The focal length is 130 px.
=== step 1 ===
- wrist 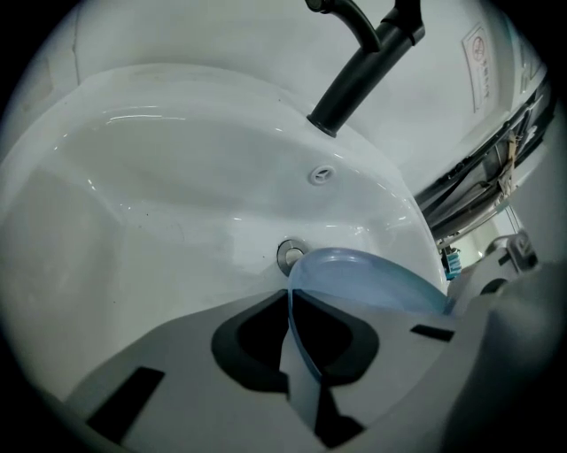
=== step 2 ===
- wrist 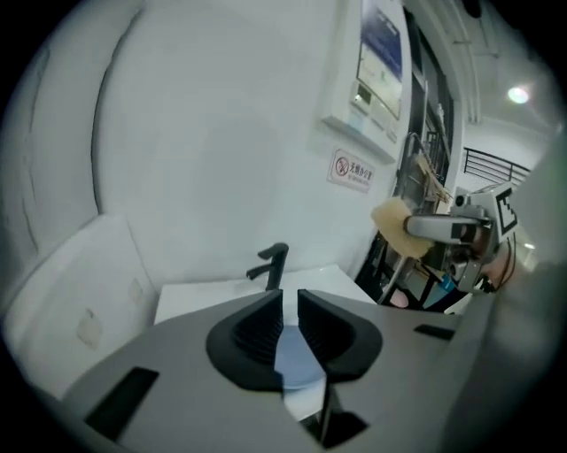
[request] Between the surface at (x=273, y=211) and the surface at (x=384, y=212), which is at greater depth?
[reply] the surface at (x=273, y=211)
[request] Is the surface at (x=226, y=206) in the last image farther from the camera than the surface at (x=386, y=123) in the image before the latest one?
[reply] yes
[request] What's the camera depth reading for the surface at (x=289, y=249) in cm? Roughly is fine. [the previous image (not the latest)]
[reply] approx. 19 cm
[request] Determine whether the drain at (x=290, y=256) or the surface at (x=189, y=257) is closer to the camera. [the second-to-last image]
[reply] the surface at (x=189, y=257)
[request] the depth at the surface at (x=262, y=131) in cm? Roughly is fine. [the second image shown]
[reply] approx. 29 cm
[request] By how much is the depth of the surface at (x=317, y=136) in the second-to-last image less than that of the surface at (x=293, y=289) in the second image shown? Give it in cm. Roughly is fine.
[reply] 32 cm
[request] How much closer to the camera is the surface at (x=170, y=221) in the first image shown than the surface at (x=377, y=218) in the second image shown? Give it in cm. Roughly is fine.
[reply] 4 cm
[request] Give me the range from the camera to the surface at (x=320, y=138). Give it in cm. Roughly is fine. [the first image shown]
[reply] approx. 14 cm
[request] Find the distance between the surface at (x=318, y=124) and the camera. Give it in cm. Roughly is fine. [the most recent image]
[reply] approx. 33 cm
